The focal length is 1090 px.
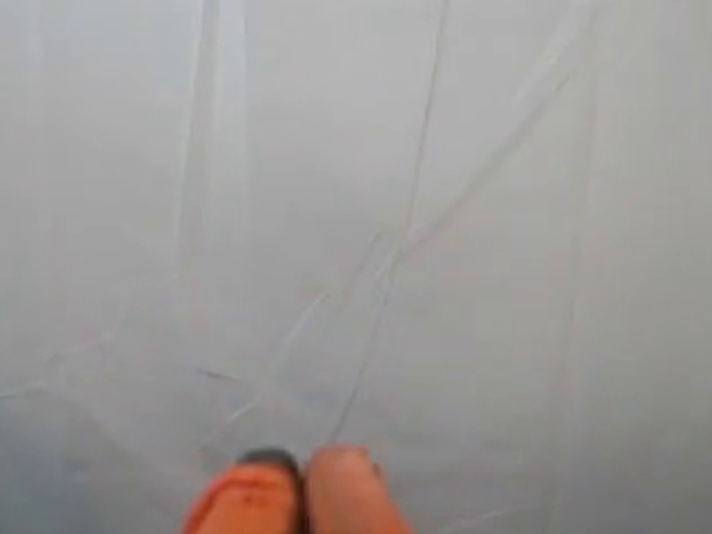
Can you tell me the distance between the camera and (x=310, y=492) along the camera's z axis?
104 mm

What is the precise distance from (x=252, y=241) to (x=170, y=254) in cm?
6.3

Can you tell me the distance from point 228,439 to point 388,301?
0.556 feet

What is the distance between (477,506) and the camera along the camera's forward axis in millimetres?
934

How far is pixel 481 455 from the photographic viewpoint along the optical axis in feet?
3.012

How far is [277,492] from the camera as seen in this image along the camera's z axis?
10.4cm

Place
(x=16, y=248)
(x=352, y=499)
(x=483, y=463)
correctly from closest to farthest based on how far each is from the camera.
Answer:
1. (x=352, y=499)
2. (x=16, y=248)
3. (x=483, y=463)

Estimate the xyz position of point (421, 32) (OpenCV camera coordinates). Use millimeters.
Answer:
(47, -169, 787)

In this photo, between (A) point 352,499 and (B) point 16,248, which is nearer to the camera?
(A) point 352,499

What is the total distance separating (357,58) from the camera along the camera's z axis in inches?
30.93

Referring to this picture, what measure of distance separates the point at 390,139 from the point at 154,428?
293mm

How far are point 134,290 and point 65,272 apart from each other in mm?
53

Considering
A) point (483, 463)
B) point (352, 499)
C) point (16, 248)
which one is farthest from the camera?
point (483, 463)

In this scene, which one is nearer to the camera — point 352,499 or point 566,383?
point 352,499

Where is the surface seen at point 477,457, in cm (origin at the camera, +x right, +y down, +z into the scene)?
(10.0, 15.7, 91.8)

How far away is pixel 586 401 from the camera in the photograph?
918mm

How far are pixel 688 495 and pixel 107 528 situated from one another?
49.1cm

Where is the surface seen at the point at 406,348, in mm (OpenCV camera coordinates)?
(39, 64, 874)

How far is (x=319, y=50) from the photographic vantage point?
2.552 ft

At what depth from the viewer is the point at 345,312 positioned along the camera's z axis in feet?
2.805

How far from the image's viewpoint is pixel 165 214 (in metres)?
0.803

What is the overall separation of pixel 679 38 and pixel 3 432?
1.944 feet
